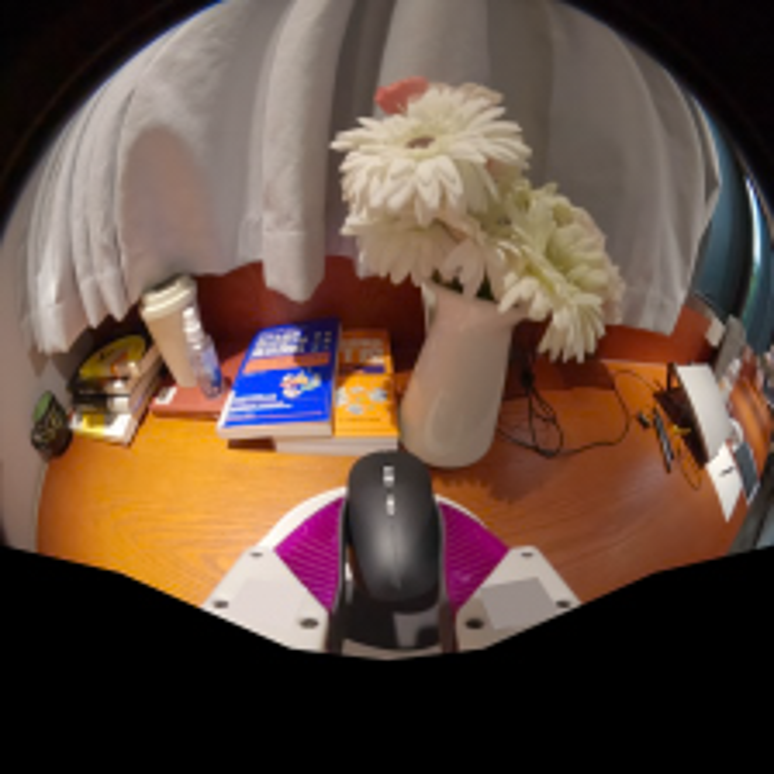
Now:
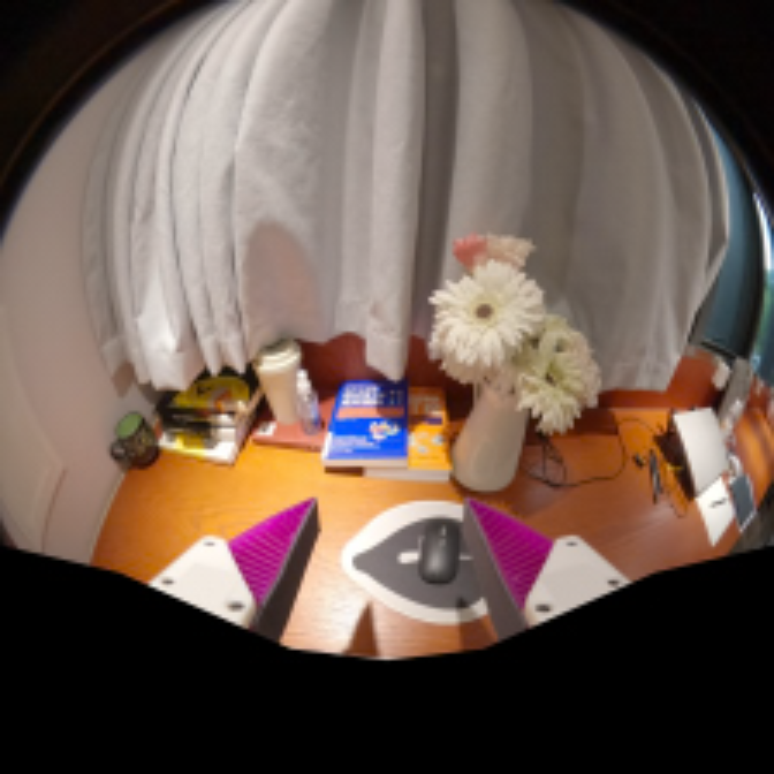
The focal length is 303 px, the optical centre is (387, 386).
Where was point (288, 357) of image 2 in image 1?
[175, 294]
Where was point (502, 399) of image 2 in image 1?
[469, 310]
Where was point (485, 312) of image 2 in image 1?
[423, 143]
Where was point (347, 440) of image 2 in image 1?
[250, 400]
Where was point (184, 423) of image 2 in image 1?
[87, 397]
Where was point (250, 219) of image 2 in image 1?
[135, 128]
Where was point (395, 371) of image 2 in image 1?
[298, 284]
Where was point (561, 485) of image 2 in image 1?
[557, 453]
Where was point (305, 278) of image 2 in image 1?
[194, 187]
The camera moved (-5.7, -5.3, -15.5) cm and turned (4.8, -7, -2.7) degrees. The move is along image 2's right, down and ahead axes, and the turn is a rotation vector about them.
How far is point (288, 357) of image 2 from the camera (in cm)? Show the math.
Same point in image 1: (175, 294)
Lens distortion: too large to triangulate
Depth by eye ≈ 49.3 cm
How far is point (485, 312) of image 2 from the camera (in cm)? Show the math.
Same point in image 1: (423, 143)
Lens distortion: too large to triangulate
Depth by eye ≈ 29.5 cm
